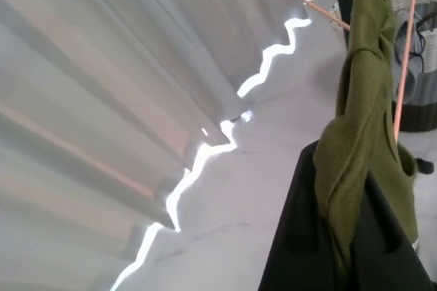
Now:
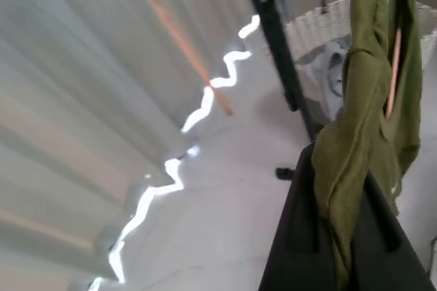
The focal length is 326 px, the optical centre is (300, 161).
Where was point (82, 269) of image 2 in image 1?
[144, 214]
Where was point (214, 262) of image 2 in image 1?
[261, 221]
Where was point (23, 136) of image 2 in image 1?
[103, 87]
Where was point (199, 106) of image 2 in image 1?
[257, 71]
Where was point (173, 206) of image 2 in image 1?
[226, 165]
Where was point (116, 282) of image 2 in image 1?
[172, 230]
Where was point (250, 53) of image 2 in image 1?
[310, 21]
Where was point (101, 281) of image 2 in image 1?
[159, 227]
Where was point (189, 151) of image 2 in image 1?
[243, 115]
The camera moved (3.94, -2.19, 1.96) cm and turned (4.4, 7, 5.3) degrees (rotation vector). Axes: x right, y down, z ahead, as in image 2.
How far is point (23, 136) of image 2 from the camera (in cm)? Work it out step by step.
In image 1: (103, 87)
Lens distortion: too large to triangulate
Depth ≈ 88.3 cm
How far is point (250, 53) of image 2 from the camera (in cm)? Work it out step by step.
In image 1: (310, 21)
Lens distortion: small
Without the rotation = (310, 21) rotated by (-4.4, -7, -5.3) degrees = (259, 51)
Shift in x = 259 - 250 = 9 px, too small to triangulate
Depth ≈ 163.7 cm
